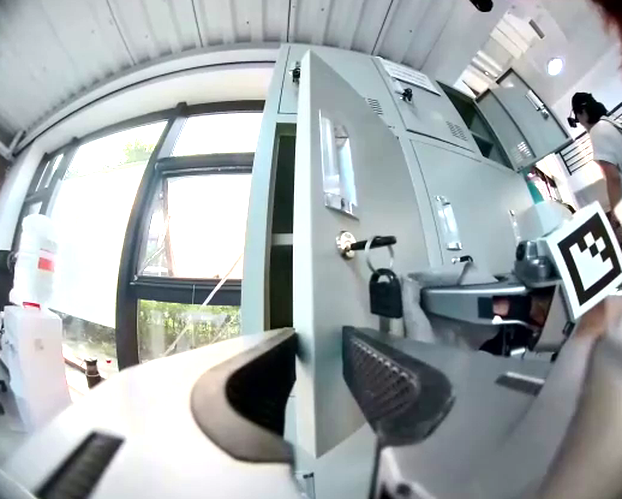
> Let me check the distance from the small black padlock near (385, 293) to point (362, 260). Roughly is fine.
~40 mm
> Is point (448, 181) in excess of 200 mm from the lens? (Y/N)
Y
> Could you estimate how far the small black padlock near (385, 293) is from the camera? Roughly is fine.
~95 mm
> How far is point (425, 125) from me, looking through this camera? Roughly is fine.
~359 mm
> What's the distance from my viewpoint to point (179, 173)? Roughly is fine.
~1044 mm
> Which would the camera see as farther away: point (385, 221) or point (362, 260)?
point (385, 221)
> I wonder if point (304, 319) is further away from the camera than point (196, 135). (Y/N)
N
